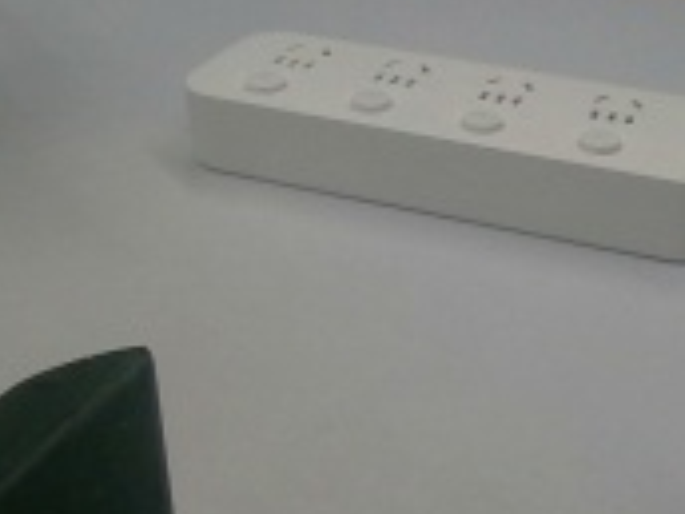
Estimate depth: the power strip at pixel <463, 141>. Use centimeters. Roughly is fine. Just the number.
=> 29
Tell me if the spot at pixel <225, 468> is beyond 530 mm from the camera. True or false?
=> false
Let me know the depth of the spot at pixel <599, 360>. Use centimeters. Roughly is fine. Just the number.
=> 24
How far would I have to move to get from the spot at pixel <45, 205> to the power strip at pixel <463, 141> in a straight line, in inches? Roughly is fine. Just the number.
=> 6
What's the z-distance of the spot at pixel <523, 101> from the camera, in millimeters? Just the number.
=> 318
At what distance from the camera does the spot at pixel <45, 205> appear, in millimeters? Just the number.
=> 331
